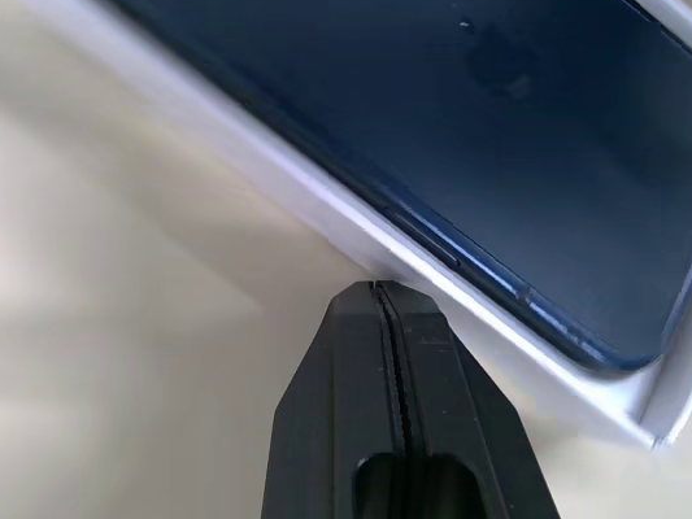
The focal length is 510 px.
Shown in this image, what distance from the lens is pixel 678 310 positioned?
0.328 ft

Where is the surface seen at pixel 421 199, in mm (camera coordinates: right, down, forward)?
(13, -10, 89)

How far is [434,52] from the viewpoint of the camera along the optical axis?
9.9 centimetres

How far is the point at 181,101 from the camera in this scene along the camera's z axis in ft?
0.28

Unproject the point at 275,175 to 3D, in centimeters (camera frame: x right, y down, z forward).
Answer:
(-1.2, -1.4, 8.8)

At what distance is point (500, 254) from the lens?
0.09m

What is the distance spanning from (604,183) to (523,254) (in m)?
0.03

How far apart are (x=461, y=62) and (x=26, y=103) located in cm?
8.4

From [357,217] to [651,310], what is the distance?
5.8 cm

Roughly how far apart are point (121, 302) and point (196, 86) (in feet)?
0.15

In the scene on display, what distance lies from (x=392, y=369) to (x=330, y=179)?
3.5cm

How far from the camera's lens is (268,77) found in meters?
0.09

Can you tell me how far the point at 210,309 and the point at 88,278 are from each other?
24 millimetres

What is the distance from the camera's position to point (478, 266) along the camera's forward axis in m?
0.09

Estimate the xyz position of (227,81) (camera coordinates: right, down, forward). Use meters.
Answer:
(-0.020, -0.030, 0.084)

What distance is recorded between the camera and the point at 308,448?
6.1cm

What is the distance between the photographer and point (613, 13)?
0.406ft

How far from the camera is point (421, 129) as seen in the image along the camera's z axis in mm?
92
